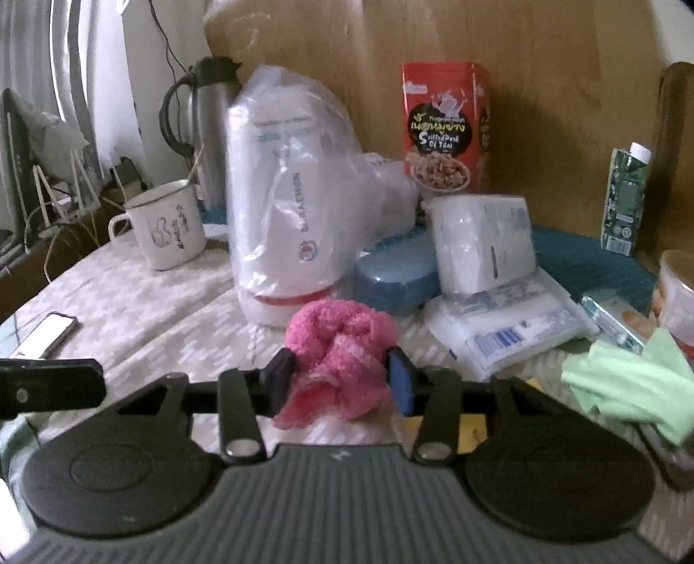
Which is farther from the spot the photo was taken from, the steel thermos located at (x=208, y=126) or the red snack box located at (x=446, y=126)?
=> steel thermos
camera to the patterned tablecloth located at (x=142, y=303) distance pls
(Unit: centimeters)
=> 26.5
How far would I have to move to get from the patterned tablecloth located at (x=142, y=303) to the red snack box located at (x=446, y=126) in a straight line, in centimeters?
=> 34.0
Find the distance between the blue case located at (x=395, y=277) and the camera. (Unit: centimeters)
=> 19.9
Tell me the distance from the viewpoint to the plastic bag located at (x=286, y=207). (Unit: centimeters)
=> 18.2
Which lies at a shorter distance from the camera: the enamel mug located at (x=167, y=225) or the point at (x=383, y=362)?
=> point at (x=383, y=362)
